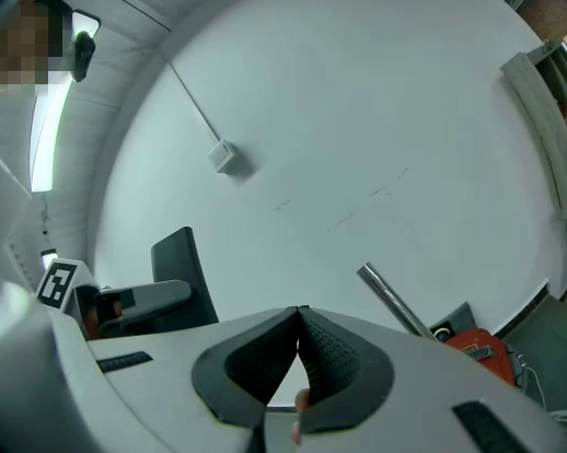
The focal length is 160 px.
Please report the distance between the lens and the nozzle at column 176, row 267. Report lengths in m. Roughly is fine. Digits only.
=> 0.20
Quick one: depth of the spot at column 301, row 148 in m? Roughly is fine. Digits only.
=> 0.49
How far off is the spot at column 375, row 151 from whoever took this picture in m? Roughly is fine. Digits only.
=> 0.42
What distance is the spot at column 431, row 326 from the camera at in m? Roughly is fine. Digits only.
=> 0.42
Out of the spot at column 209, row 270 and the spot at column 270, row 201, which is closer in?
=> spot at column 270, row 201
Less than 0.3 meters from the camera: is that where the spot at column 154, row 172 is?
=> nope
